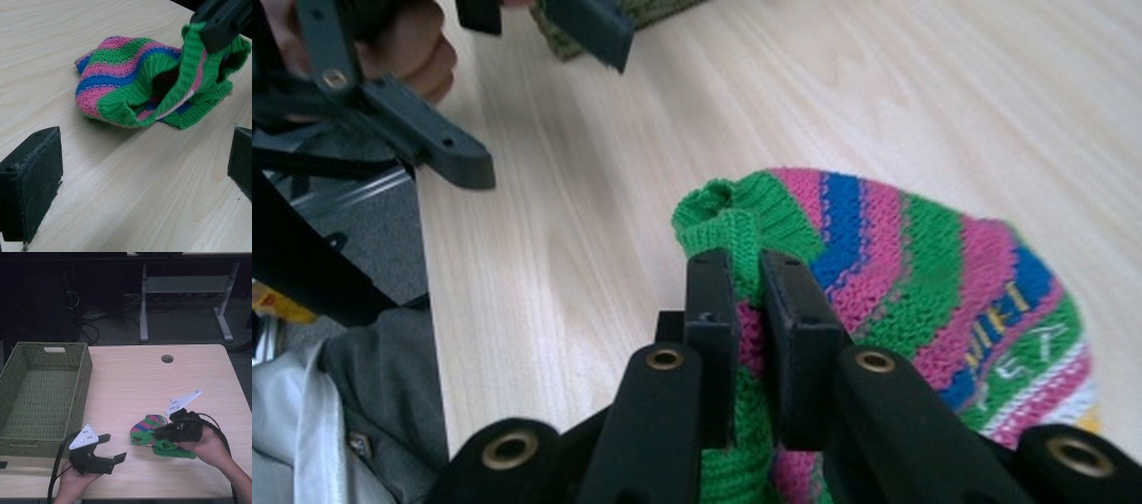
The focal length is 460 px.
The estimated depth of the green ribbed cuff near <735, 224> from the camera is 4.7 inches.
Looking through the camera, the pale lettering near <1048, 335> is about 4.8 inches away.
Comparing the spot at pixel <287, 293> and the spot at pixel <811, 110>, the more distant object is the spot at pixel <287, 293>.
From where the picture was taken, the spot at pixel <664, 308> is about 8.1 inches away.
